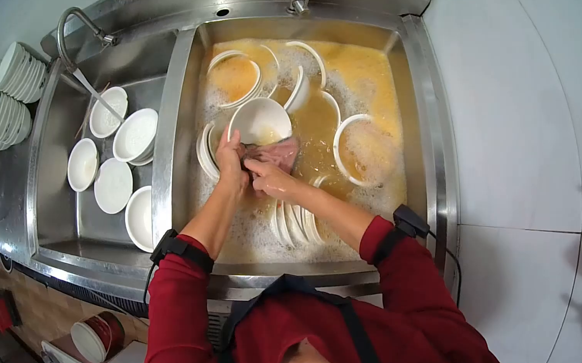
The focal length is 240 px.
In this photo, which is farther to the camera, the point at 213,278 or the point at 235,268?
the point at 235,268

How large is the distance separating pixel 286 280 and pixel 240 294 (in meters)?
0.144

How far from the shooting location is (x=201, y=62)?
0.541 metres

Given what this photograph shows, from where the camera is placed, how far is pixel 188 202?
50.7cm

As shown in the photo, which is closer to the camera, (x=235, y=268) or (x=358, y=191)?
(x=235, y=268)

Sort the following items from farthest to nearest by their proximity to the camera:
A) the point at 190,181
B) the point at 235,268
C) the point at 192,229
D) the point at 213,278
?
the point at 190,181 > the point at 235,268 > the point at 213,278 > the point at 192,229

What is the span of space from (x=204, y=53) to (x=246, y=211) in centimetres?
43.9

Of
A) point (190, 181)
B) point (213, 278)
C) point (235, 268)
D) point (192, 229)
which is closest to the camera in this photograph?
point (192, 229)

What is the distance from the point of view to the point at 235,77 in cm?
54.8

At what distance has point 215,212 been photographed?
0.375 meters

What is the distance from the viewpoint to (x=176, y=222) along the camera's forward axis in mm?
429

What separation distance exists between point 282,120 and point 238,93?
0.130 metres

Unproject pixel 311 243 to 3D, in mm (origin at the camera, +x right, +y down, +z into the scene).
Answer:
(46, 138, 515)

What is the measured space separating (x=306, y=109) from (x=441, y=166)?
1.121 feet

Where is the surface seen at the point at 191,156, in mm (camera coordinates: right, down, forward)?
(-230, -60, 512)

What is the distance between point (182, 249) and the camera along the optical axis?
310mm

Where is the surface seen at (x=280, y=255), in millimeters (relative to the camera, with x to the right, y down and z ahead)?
(-23, 164, 510)

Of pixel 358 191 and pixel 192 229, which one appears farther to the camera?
pixel 358 191

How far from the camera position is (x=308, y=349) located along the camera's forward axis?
198 mm

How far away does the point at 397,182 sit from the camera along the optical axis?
54.3 centimetres

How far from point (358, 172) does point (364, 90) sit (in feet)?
0.717

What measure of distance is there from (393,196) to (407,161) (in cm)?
9.2

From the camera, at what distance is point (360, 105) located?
554 mm
